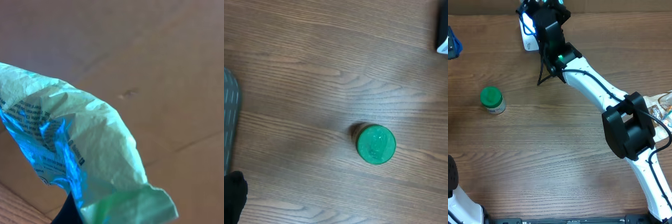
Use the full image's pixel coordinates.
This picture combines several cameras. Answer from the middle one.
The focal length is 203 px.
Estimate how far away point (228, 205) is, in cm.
8.4
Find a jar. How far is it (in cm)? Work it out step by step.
Location: (375, 144)
Opposite edges: (362, 130), (390, 158)
Apparent span = √((390 - 362)² + (158 - 130)²) = 40 px
Actual span ≈ 6.6 cm
Distance = focal length × actual span / apparent span = 203 × 6.6 / 40 = 33.5 cm
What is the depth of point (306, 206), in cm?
41.0
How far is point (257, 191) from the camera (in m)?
0.403
